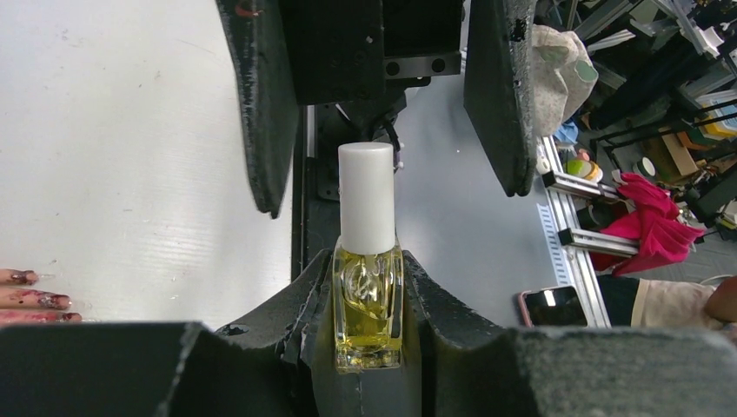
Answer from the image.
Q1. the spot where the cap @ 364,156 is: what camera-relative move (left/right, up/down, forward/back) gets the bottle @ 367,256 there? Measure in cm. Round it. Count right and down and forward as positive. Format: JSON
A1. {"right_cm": 0, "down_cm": -3, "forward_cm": -1}

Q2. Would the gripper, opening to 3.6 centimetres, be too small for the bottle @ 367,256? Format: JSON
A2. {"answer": false}

